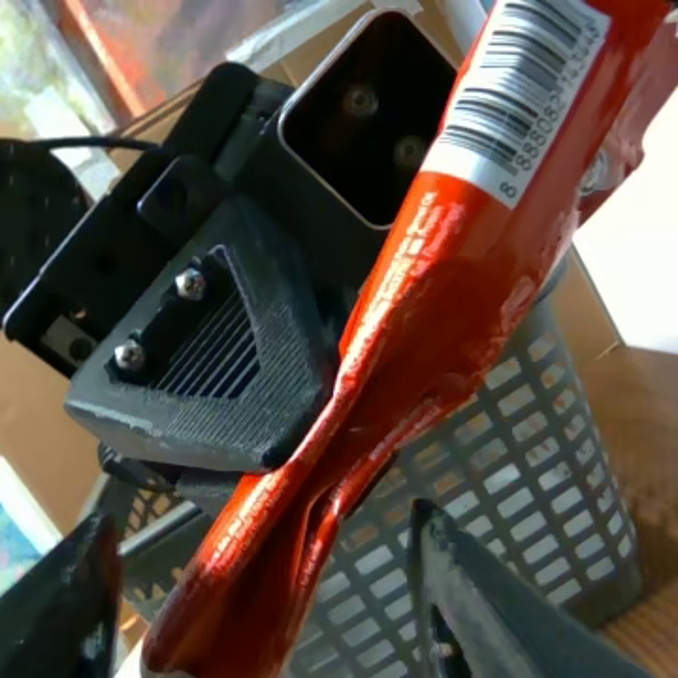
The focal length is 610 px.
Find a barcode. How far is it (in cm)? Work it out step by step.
Location: (543, 34)
Opposite edges: (467, 70), (565, 114)
Apparent size = sqrt((565 - 467)^2 + (114 - 70)^2) = 107 px
Real size: about 1.4 cm
Distance from the camera = focal length * real size / apparent size = 610 * 1.4 / 107 = 8.0 cm
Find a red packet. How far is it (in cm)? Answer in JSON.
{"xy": [577, 66], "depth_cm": 7.8}
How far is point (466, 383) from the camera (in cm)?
8.2
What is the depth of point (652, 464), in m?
0.611
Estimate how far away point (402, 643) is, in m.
0.455
